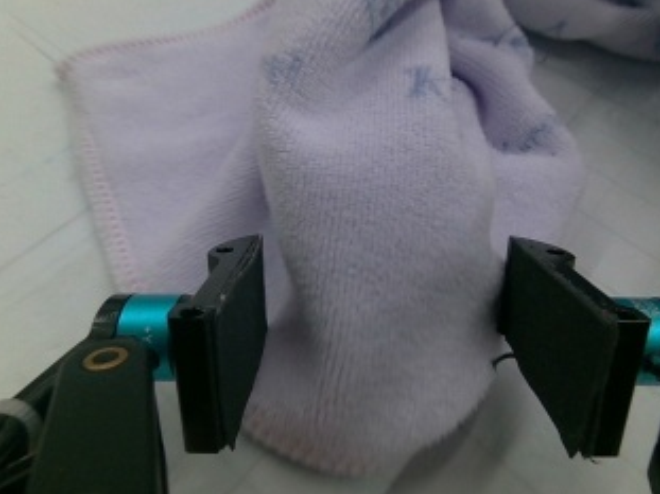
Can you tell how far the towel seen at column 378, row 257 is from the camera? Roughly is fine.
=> roughly 9 cm
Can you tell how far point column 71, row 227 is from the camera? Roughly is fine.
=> roughly 13 cm
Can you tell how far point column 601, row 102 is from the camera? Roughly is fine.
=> roughly 17 cm
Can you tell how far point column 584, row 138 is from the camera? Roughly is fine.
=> roughly 16 cm
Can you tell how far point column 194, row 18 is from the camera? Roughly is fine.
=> roughly 18 cm
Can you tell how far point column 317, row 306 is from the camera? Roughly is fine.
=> roughly 8 cm
